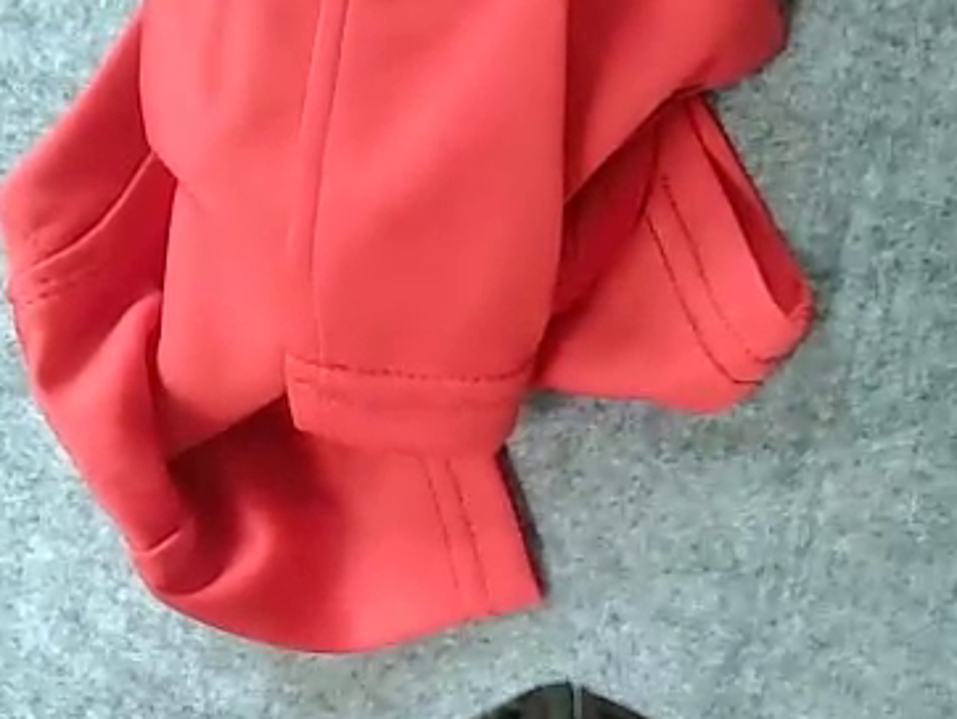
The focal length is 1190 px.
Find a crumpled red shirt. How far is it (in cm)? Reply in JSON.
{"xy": [416, 175], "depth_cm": 20.9}
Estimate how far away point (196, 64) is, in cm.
21.6
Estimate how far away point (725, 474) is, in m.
0.260
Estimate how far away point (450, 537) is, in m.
0.268
